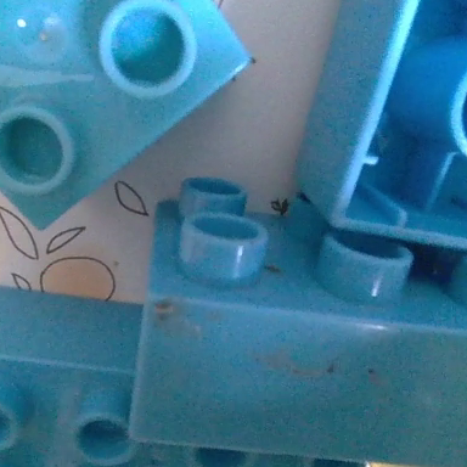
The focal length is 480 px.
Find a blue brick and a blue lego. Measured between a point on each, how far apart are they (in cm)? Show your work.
Blue brick: pixel (354, 348), depth ≈ 4.9 cm
Blue lego: pixel (55, 63), depth ≈ 4.9 cm
Gap across the image ≈ 4.3 cm
Depth gap = 4.9 - 4.9 = 0.0 cm
Total distance = sqrt(gap across the image^2 + depth gap^2) = sqrt(4.3^2 + 0.0^2) = 4.3 cm
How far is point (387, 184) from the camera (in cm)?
6.6
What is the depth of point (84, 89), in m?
0.050
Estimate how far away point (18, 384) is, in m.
0.068
